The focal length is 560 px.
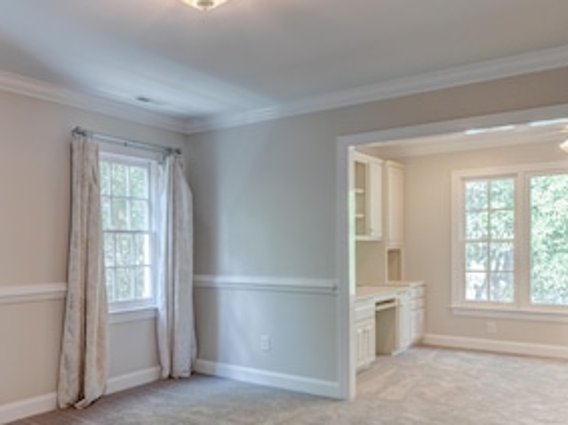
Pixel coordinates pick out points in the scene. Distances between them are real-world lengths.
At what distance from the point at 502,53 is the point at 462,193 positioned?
3.76 metres

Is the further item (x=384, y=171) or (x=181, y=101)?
(x=384, y=171)

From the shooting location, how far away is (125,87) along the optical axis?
14.4 feet

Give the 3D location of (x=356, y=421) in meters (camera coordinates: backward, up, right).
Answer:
(-4.24, -1.57, 0.51)

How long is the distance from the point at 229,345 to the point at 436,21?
3.34 metres

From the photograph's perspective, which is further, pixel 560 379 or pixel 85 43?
pixel 560 379

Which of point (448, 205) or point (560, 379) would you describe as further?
point (448, 205)

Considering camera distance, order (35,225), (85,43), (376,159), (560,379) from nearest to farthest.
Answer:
1. (85,43)
2. (35,225)
3. (560,379)
4. (376,159)

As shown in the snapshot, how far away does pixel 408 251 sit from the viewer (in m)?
8.05

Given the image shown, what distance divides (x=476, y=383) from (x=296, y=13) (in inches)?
157

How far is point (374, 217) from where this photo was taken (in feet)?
23.0

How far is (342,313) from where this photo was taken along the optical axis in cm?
489

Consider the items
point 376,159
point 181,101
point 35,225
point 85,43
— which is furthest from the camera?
point 376,159

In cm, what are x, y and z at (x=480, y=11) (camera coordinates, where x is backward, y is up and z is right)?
(-341, 106, 100)

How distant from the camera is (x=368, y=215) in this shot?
6.88m

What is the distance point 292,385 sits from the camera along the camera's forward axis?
505 centimetres

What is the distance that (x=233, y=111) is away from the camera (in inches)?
212

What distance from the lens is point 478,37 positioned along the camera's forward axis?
150 inches

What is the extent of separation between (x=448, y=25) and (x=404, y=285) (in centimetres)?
432

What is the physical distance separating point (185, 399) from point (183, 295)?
1111mm

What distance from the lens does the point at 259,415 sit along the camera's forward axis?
13.9ft

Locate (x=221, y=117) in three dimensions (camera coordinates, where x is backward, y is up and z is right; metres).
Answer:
(-5.50, 0.91, -0.64)

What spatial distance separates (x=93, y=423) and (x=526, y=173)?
5829 millimetres
